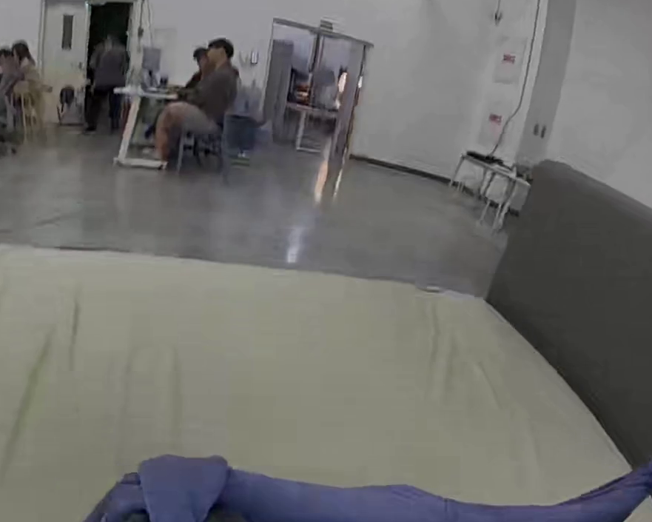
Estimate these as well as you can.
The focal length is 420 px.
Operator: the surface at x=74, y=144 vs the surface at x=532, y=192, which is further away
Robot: the surface at x=74, y=144
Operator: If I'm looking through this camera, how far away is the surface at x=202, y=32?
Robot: 5.71 m
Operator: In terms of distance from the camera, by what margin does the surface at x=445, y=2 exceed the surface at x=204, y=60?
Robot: 3.17 m
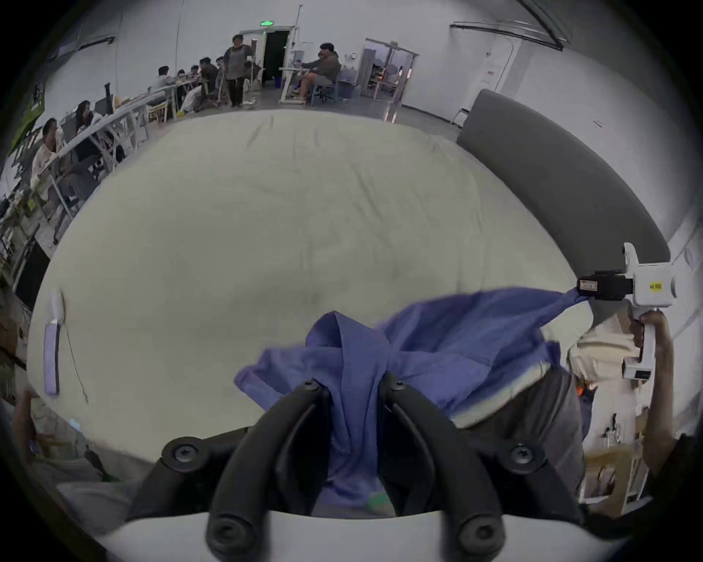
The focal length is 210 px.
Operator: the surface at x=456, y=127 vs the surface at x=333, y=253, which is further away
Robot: the surface at x=456, y=127
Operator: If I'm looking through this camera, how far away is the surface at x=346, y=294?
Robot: 0.31 m
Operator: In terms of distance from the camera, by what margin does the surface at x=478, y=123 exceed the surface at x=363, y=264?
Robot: 0.60 m
